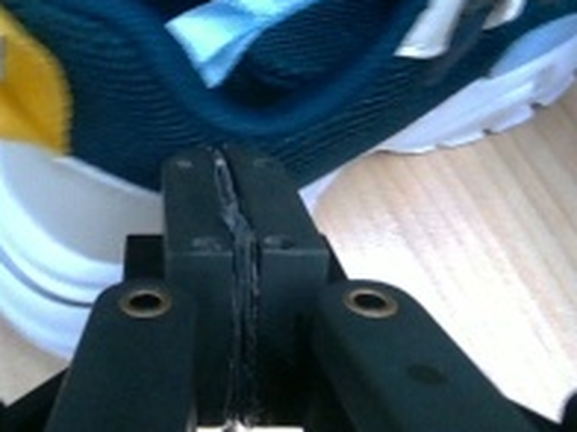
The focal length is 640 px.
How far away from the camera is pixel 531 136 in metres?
0.21

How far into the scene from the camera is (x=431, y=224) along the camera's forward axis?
7.65 inches

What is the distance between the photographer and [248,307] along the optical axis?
0.08m

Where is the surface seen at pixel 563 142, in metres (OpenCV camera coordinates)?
(0.081, -0.023, 0.209)

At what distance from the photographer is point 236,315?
0.08 m

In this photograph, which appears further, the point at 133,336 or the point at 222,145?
the point at 222,145

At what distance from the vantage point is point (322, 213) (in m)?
0.19

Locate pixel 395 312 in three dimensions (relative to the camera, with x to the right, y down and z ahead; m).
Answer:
(0.011, 0.010, 0.074)

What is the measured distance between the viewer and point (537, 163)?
20.6cm

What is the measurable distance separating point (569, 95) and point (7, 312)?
0.18m

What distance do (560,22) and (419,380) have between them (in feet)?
0.45

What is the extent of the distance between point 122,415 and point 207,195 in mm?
40

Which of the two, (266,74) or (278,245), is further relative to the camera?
(266,74)

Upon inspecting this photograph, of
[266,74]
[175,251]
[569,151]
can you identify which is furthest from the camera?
[569,151]

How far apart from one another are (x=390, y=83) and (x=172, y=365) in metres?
0.10

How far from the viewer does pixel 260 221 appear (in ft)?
0.27

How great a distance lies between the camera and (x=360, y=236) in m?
0.19

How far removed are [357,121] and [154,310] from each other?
3.30 inches

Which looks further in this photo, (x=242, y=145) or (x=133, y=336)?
(x=242, y=145)

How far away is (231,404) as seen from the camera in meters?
0.08

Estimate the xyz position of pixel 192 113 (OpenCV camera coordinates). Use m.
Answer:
(-0.015, -0.016, 0.101)

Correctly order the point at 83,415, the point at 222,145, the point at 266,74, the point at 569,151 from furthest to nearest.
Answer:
the point at 569,151, the point at 266,74, the point at 222,145, the point at 83,415
